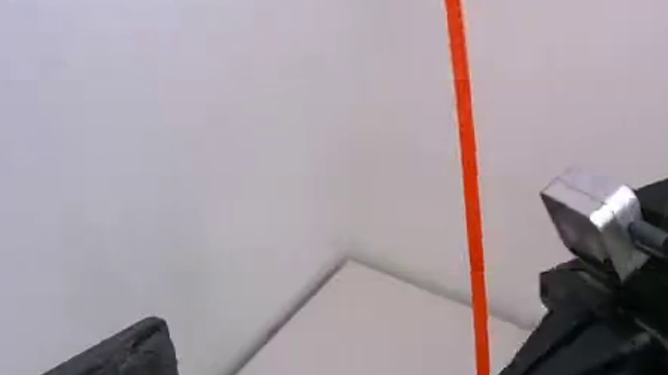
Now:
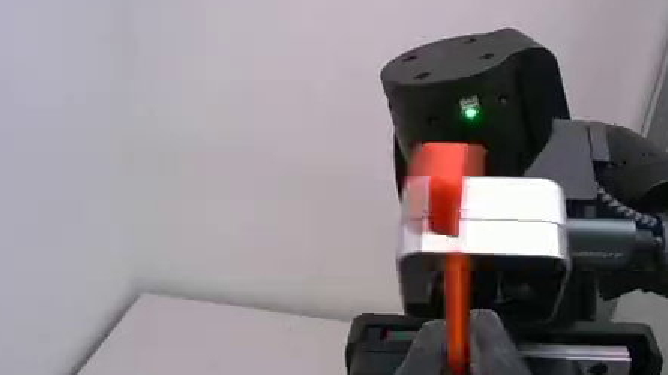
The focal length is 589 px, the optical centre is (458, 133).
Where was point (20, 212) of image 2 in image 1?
[278, 167]
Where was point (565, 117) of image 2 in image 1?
moved
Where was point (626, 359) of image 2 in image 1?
moved
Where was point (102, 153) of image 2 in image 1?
[340, 129]
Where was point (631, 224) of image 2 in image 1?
moved
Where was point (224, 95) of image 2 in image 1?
[448, 91]
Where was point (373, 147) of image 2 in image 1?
[579, 160]
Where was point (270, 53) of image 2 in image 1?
[496, 57]
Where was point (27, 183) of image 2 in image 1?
[287, 144]
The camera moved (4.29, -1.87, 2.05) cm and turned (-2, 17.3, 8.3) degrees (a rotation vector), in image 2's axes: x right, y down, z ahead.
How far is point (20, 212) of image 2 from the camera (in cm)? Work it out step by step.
In image 1: (278, 167)
Lens distortion: too large to triangulate
Depth by eye ≈ 66.5 cm
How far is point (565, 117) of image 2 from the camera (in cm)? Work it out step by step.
In image 1: it moved, so can't triangulate
Depth by eye ≈ 25.7 cm
